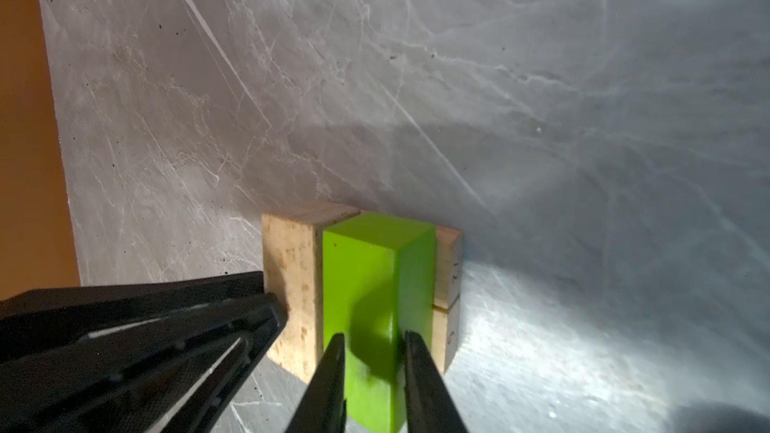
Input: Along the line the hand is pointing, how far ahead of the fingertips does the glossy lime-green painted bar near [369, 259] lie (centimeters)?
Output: 0.9 cm.
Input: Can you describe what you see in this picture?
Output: Black gripper fingers reach toward a bright green block set among plain wooden blocks on a scratched grey surface, with a brown-orange area at the upper left.
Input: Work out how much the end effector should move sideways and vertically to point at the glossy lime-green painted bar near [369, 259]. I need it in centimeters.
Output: 0.1 cm to the left, then 2.5 cm up.
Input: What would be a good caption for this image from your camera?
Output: Black gripper fingers beside a green block and plain wooden blocks on a scuffed grey surface.
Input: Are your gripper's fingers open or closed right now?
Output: They are open, with a gap between the black fingers.
